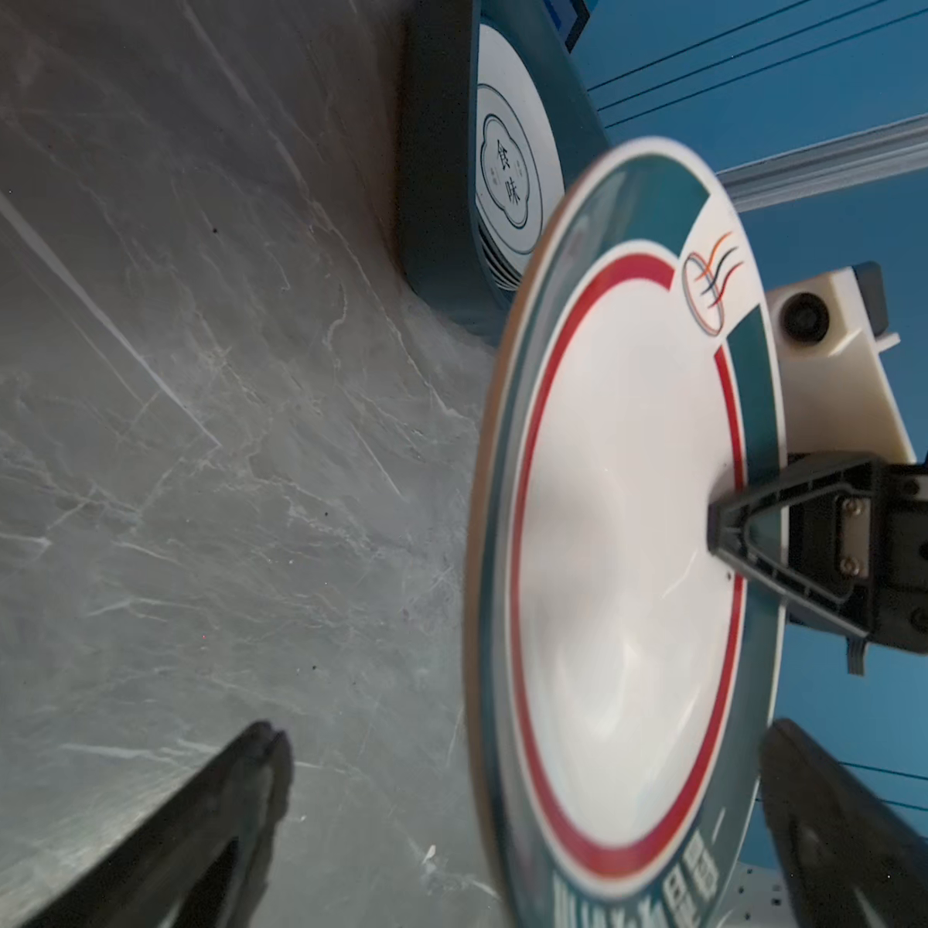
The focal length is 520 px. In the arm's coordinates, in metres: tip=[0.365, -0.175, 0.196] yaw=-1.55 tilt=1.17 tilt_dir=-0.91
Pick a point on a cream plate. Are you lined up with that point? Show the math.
Cream plate: at (621, 646)
Spot straight below the gripper: (518, 756)
Offset right in the picture ≈ 0.050 m
Offset up in the picture ≈ 0.009 m
Picture right, in the arm's axes = (cos(yaw), sin(yaw)) = (cos(-1.55), sin(-1.55)) = (0.021, -1.000)
Picture up, in the arm's axes = (-sin(yaw), cos(yaw)) = (1.000, 0.021)
Move = offset right · picture right + offset up · picture up = 0.050 · (0.021, -1.000) + 0.009 · (1.000, 0.021) = (0.010, -0.050) m
New position = tip + move = (0.365, -0.175) + (0.010, -0.050) = (0.375, -0.225) m
Distance to move = √(0.010² + (-0.050)²) = 0.051 m
Lined up (within 0.02 m)? 0.051 ≥ 0.02, so no
